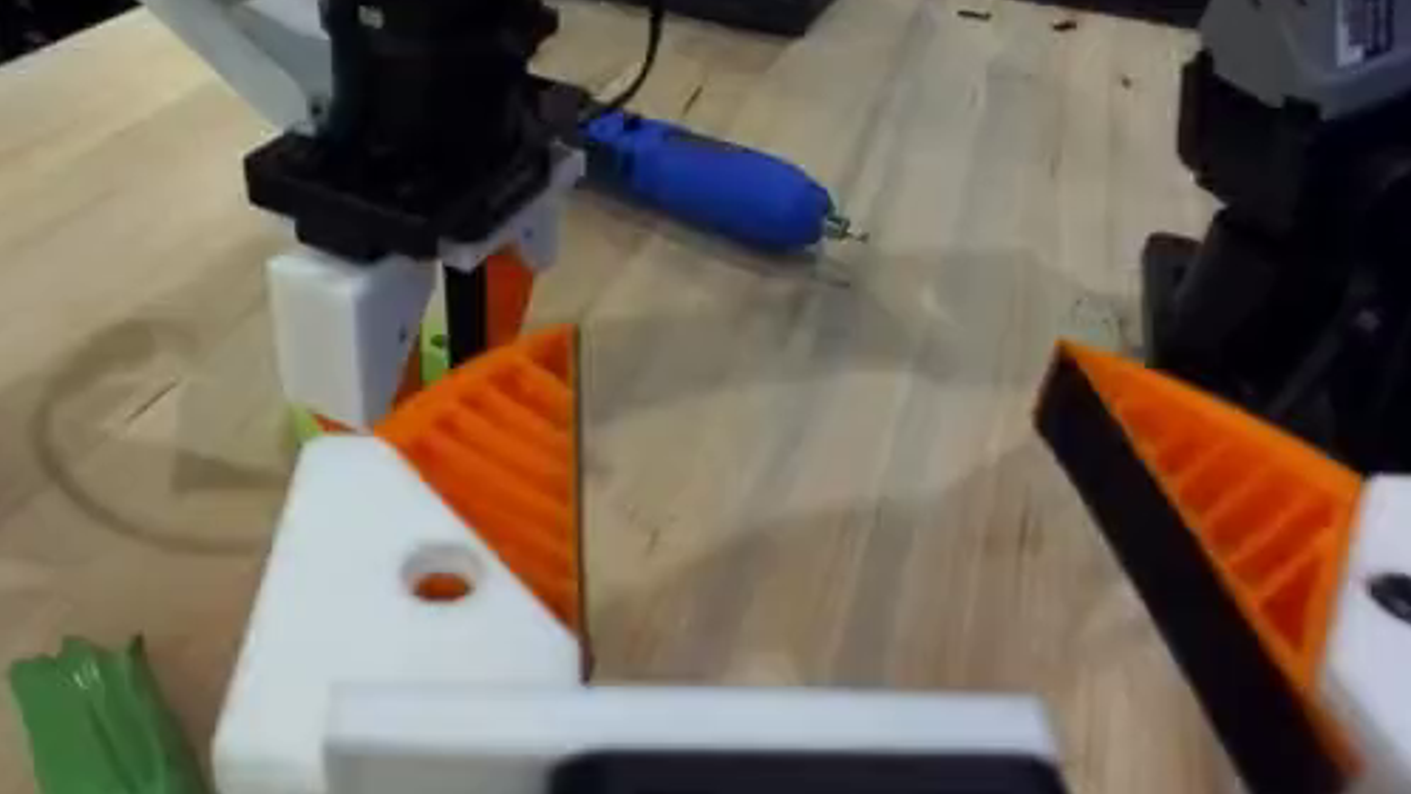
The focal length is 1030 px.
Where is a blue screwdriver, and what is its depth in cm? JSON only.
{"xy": [721, 185], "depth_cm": 52.4}
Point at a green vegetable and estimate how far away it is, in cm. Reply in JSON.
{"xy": [109, 747], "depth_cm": 26.7}
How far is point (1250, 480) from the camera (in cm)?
16.6
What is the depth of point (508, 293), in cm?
37.4
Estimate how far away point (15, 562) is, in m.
0.35
